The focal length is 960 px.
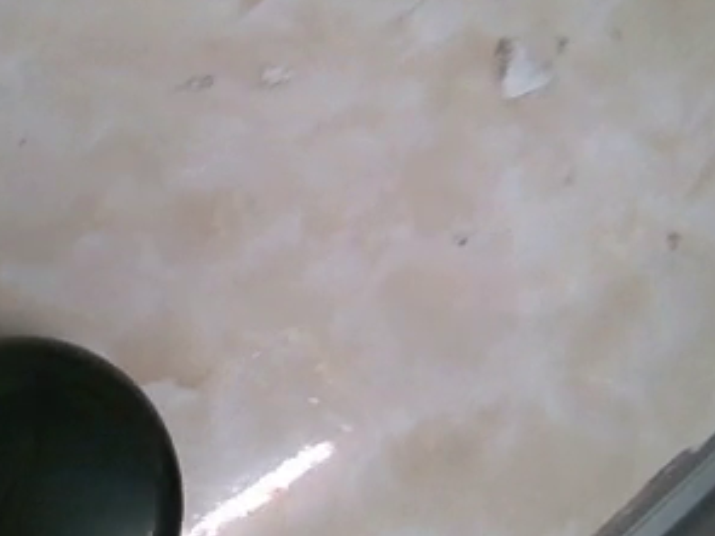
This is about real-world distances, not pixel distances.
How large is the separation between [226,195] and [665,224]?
0.396 ft

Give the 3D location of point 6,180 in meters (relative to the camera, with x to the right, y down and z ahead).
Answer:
(-0.056, -0.014, 0.147)

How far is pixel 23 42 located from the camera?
0.150 m

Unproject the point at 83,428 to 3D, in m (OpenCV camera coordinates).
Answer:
(-0.039, 0.023, 0.132)

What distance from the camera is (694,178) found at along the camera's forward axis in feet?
0.828

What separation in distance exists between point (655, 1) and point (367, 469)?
0.139 m

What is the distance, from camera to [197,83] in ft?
0.555

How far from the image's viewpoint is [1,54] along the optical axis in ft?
0.485

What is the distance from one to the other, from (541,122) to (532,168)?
1.1cm

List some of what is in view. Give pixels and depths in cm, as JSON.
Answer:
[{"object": "round black charging case", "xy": [13, 498], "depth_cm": 12.4}]

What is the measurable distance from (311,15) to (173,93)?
35mm

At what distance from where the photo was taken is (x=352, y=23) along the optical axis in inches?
7.54

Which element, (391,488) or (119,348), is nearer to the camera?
(119,348)

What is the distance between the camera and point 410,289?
19.5cm

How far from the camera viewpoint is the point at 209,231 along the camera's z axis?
16.8 cm

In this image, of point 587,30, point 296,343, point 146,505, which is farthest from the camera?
point 587,30

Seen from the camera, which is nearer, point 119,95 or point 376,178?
point 119,95

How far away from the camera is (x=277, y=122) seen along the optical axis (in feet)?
0.586
